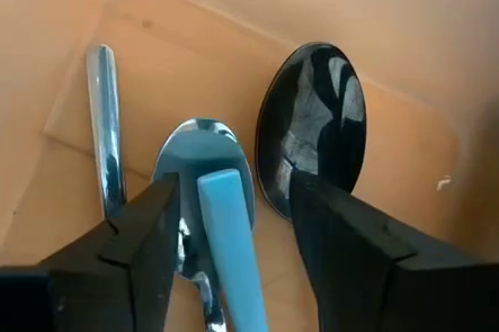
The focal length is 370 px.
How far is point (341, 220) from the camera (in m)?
0.080
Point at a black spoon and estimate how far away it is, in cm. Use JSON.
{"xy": [313, 137], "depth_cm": 13.3}
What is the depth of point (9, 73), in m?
0.132
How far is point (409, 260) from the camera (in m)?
0.061
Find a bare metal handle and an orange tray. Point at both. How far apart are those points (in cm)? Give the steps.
Bare metal handle: at (106, 122), depth ≈ 13.3 cm
Orange tray: at (19, 75), depth ≈ 13.3 cm
Difference in the image plane ≈ 3.6 cm
Depth difference = 13.3 - 13.3 = 0.0 cm
Total distance = √(difference in the image plane² + depth difference²) = √(3.6² + 0.0²) = 3.6 cm
